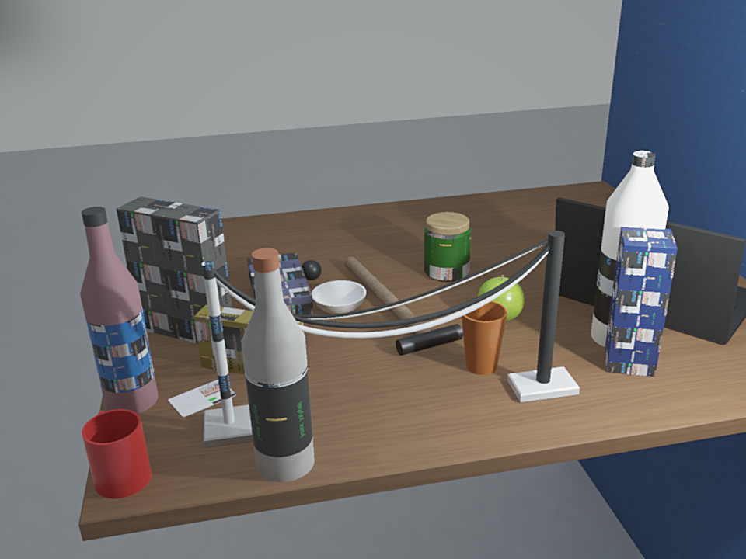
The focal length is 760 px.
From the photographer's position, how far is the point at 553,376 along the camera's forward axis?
1132mm

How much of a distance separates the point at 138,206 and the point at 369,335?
456 mm

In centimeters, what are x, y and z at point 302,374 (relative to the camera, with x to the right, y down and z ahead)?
(-8.4, 11.4, 91.7)

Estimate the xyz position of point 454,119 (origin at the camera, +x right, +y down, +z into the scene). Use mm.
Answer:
(613, -1200, 5714)

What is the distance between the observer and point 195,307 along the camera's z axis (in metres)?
1.234

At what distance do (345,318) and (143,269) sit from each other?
0.348 meters

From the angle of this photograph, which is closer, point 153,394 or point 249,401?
point 249,401

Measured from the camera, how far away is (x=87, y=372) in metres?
2.769

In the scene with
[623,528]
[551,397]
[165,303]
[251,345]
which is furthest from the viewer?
[623,528]

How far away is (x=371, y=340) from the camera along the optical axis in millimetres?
1266

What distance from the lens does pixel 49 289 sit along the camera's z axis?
336.3cm

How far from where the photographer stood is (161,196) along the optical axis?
14.370 feet

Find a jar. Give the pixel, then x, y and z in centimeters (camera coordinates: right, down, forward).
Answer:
[447,246], at (13.7, -6.1, 141.0)

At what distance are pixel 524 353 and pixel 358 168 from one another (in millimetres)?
3641

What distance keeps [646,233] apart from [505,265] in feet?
1.395

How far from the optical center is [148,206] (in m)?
1.218

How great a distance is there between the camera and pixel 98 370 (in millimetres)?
1078

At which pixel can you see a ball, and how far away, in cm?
(311, 269), 144.4 cm

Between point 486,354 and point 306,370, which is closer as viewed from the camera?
point 306,370
